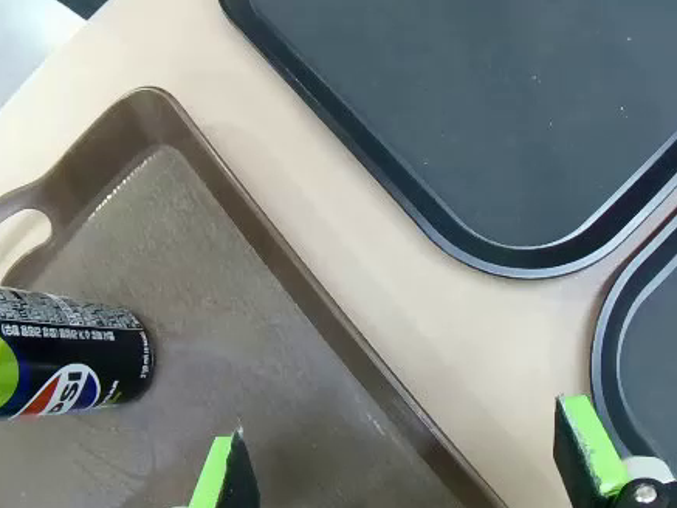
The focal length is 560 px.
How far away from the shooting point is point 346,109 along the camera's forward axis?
0.849 feet

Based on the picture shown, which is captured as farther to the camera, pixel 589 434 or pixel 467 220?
pixel 467 220

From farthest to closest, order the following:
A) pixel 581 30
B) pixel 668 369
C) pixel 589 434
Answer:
1. pixel 581 30
2. pixel 668 369
3. pixel 589 434

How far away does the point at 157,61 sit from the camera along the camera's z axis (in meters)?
0.290

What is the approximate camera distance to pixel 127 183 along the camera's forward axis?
28.1cm

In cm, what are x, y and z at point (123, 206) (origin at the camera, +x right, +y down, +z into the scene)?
(-11.3, -2.4, 28.0)

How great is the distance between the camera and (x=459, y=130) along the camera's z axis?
24.5 centimetres

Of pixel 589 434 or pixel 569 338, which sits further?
pixel 569 338

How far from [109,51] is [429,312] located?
23.6 cm

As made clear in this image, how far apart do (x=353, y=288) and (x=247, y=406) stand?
7.4 cm

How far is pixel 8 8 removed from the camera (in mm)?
1182

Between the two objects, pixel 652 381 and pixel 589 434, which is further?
pixel 652 381

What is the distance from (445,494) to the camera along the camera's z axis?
226 mm

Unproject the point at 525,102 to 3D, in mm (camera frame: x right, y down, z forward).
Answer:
(85, -69, 240)

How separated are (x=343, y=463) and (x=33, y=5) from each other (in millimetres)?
1394

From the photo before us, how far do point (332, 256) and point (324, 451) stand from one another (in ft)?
0.289

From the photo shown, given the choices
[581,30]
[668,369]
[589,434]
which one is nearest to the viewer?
[589,434]

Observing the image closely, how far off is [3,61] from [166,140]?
4.001ft

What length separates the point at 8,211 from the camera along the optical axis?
27.4cm

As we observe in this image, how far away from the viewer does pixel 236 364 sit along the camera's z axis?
0.255 m

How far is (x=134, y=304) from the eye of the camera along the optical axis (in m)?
0.271

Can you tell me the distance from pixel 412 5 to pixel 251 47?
86 millimetres

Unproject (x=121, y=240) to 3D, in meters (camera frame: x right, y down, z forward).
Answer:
(-0.113, -0.007, 0.277)
